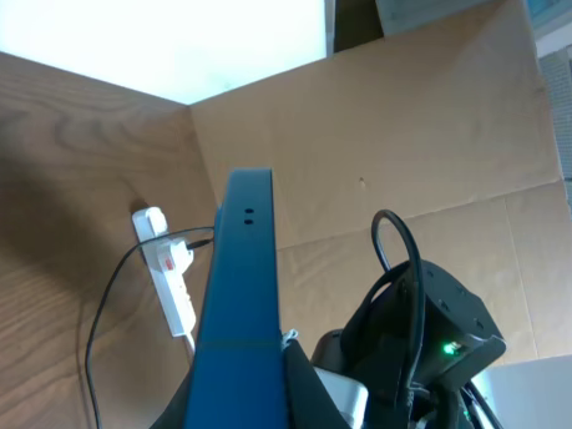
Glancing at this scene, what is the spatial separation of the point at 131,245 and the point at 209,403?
551 millimetres

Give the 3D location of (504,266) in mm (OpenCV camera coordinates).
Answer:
(488, 117, 943)

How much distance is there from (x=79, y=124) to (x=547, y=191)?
92.0 cm

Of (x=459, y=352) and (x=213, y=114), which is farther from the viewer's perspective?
(x=213, y=114)

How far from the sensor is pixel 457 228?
0.941 metres

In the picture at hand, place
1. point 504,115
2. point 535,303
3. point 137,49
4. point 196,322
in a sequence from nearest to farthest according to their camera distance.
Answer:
point 137,49, point 196,322, point 504,115, point 535,303

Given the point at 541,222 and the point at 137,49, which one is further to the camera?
the point at 541,222

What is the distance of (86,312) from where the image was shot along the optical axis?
0.443m

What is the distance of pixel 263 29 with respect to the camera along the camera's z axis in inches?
24.03

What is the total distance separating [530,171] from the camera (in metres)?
0.898

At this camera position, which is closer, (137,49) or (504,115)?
(137,49)

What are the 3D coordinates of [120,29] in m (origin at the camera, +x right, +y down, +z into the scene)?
(-0.193, -0.215, 0.455)

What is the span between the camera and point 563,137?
2.940 meters

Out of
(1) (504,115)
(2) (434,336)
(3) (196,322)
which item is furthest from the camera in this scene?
(1) (504,115)

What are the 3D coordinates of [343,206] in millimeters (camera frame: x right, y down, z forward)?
(132, -19, 968)

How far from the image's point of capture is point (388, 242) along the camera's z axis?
37.93 inches

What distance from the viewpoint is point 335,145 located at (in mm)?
943

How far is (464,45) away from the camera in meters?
0.867

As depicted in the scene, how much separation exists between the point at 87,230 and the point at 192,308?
0.283m

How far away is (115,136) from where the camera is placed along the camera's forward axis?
0.608 m

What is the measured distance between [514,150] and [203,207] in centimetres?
68.4

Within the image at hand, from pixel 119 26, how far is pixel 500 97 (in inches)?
30.28

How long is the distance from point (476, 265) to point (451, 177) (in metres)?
0.209
